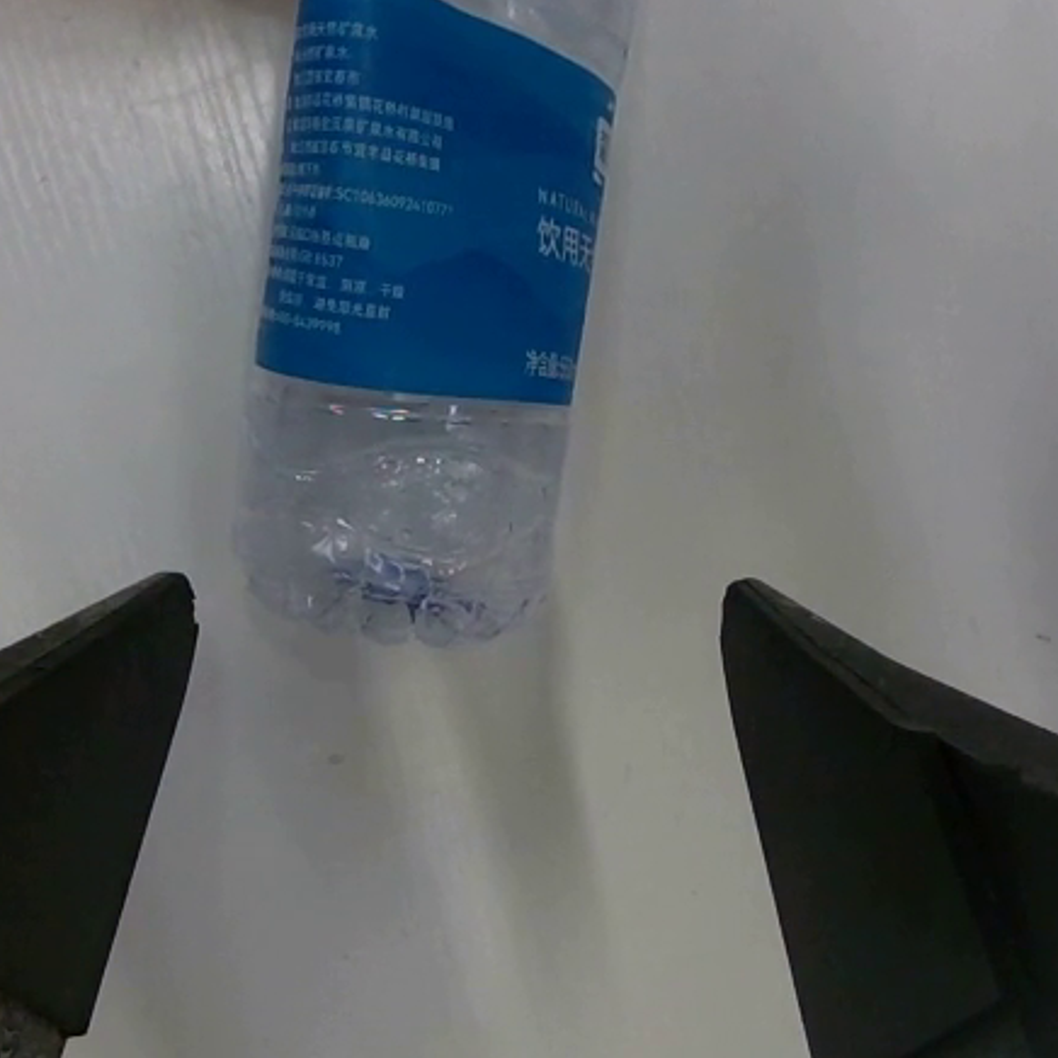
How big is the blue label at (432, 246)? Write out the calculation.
Actual span ≈ 6.1 cm
Endpoints: (414, 392), (461, 14)
Span in pixels = √((461 - 414)² + (392 - 14)²) = 381 px
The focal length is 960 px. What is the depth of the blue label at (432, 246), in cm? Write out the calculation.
Depth = focal length × actual span / span in pixels = 960 × 6.1 / 381 = 15.4 cm
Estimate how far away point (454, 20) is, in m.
0.151
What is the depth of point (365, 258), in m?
0.151
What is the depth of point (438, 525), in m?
0.167
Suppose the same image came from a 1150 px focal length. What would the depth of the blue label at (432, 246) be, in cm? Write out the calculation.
Depth = focal length × actual span / span in pixels = 1150 × 6.1 / 381 = 18.4 cm
